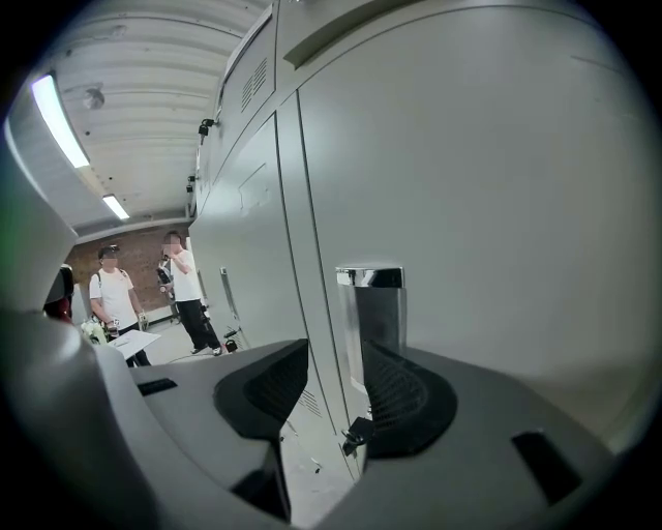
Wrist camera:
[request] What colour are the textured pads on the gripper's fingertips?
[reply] Black
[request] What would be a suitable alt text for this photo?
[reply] A two-fingered gripper reaches towards a tall cabinet while people stand in the background.
[request] If I'm looking through this camera, how far away is the handle @ <368, 302>? Roughly is fine. Say it as you would aloud.
[reply] ten centimetres
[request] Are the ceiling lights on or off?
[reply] On
